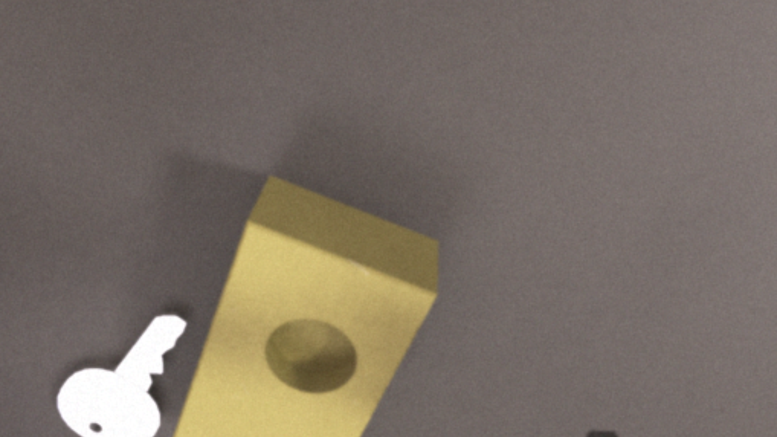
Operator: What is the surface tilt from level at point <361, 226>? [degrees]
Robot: 90
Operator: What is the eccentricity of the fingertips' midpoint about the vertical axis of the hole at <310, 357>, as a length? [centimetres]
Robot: 0.8
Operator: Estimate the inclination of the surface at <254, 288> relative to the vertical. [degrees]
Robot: 90
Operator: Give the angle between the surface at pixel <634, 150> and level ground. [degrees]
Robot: 0
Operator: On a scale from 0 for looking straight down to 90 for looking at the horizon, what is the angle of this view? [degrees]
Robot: 27
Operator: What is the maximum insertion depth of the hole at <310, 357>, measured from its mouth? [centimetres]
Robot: 0.7
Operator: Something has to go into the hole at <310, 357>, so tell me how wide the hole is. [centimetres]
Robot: 1.8
